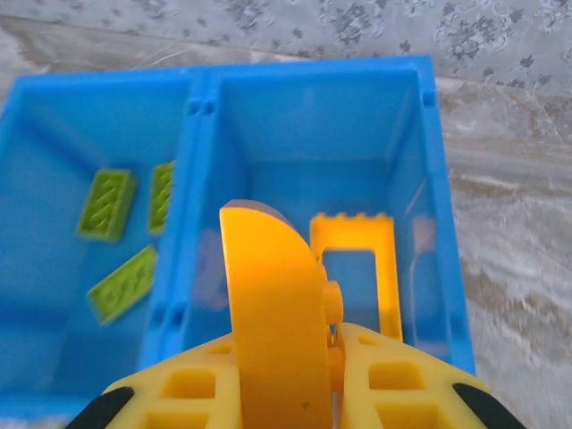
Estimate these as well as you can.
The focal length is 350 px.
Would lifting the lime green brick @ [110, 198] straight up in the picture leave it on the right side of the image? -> no
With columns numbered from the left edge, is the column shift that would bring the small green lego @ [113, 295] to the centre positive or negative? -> positive
